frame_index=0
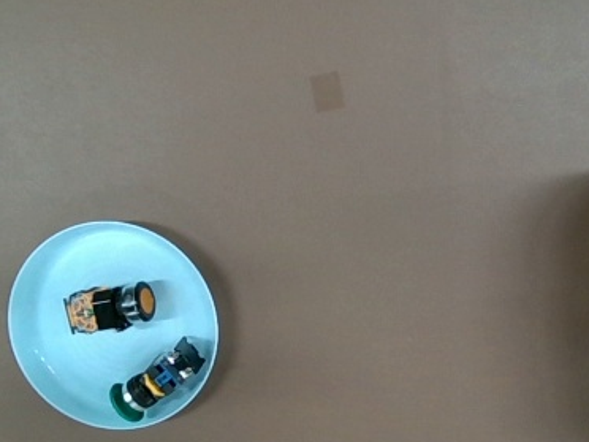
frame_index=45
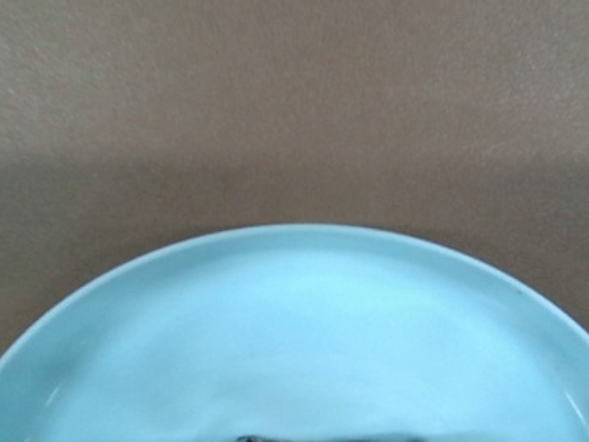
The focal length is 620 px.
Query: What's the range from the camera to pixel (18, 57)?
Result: Close to 149 mm.
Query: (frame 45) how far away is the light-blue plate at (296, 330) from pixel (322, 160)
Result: Close to 42 mm.
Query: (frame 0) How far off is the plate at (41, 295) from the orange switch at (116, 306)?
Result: It comes to 85 mm.
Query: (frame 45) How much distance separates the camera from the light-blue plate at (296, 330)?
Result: It's 152 mm away.
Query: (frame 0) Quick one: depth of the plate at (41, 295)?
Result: Around 554 mm.
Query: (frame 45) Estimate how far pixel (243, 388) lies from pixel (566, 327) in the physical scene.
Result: roughly 79 mm
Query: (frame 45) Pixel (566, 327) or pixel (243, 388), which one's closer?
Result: Pixel (566, 327) is the nearer one.
